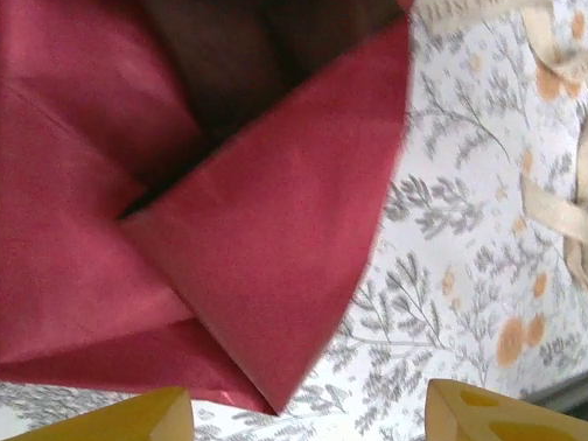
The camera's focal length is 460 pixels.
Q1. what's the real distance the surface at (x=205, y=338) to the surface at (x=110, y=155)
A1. 7.5 centimeters

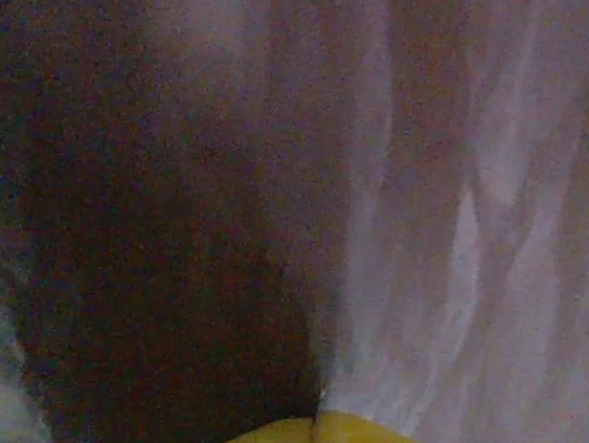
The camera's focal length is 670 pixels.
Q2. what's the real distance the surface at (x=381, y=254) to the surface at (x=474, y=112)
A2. 2.1 centimeters

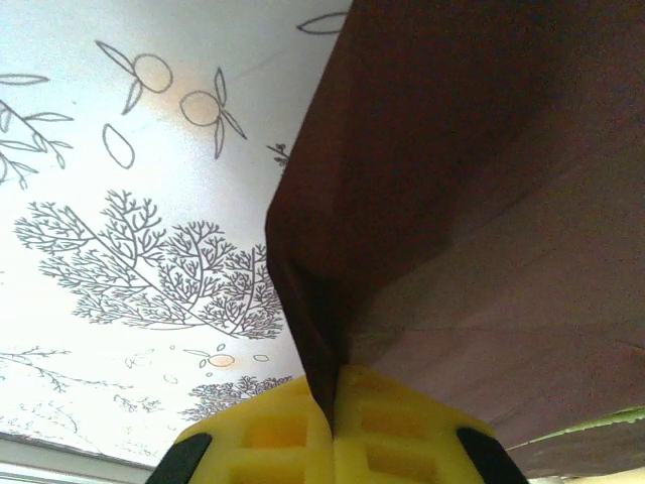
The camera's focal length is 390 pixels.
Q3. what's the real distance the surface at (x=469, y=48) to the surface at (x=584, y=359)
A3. 16.3 centimeters

